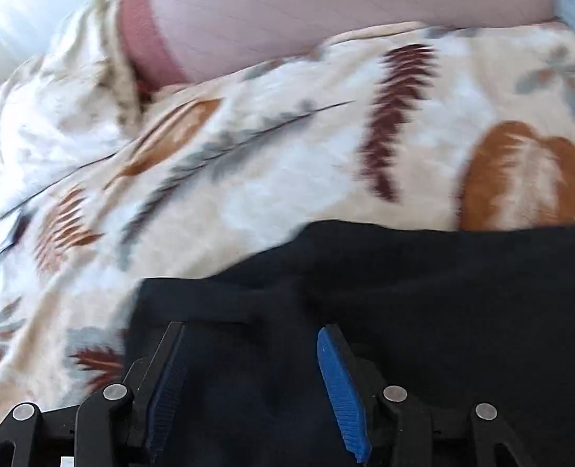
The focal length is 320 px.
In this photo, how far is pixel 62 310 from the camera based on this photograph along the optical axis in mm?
258

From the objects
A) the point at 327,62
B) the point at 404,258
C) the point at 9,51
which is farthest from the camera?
the point at 9,51

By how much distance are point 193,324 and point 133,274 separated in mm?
121

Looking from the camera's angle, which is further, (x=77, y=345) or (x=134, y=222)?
(x=134, y=222)

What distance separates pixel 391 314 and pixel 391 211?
8.1 cm

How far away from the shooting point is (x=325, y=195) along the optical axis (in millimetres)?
231

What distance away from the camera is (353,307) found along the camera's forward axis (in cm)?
15.5

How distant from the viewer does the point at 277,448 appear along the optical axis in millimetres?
125

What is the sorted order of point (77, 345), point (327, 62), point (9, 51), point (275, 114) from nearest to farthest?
point (77, 345) < point (275, 114) < point (327, 62) < point (9, 51)

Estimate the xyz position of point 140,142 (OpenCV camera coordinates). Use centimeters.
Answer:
(-18.6, -12.0, 37.3)

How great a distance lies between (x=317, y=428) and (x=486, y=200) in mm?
172

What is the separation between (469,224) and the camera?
0.181m

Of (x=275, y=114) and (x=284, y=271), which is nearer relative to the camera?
(x=284, y=271)

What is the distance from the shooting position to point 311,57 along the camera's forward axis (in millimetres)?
353

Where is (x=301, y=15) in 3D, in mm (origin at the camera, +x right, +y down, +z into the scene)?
(25, -274, 338)

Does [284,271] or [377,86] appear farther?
[377,86]

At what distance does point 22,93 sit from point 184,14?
319mm

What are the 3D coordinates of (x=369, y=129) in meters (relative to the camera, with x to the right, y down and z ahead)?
(0.069, -0.086, 0.251)

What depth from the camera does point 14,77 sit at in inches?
16.41

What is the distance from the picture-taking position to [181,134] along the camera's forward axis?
34.7 centimetres

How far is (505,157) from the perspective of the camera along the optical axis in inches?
7.67

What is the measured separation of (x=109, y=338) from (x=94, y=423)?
0.203 metres

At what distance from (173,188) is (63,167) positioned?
235 millimetres
